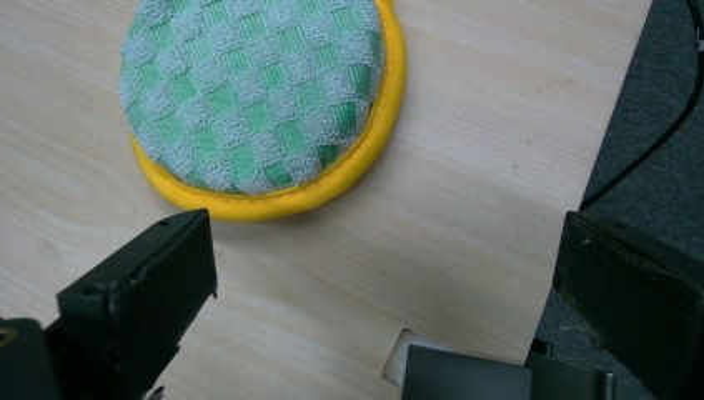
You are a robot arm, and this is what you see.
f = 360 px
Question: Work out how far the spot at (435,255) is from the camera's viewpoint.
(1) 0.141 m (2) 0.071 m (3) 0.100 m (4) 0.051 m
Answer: 1

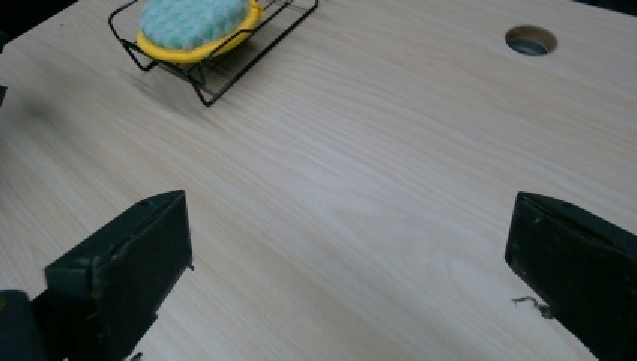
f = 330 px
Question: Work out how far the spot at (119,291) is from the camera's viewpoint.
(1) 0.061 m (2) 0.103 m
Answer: 1

